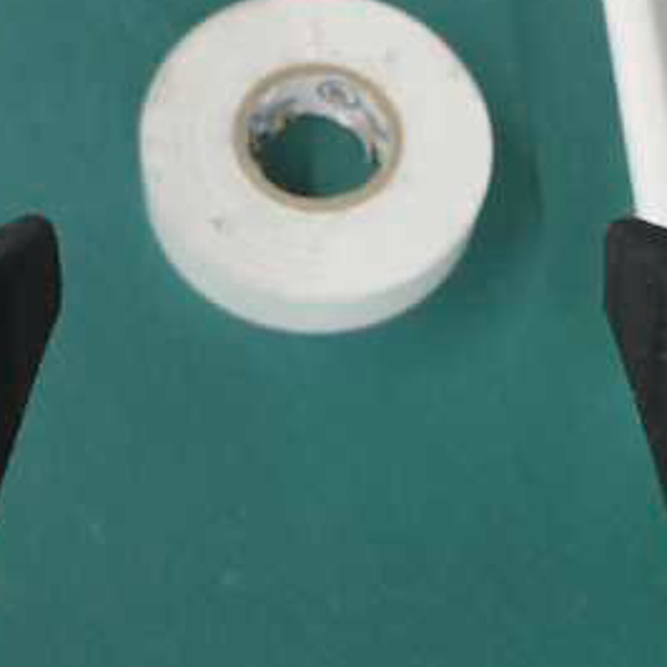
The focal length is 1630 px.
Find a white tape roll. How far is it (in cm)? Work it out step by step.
Pixel: (284, 259)
Endpoints: (144, 161), (490, 161)
Apparent size = 490 - 144 = 346 px
Real size ≈ 7.3 cm
Depth = focal length · real size / apparent size = 1630 · 7.3 / 346 = 34.4 cm
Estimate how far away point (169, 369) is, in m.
0.33
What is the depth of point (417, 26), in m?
0.36
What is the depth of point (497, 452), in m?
0.33
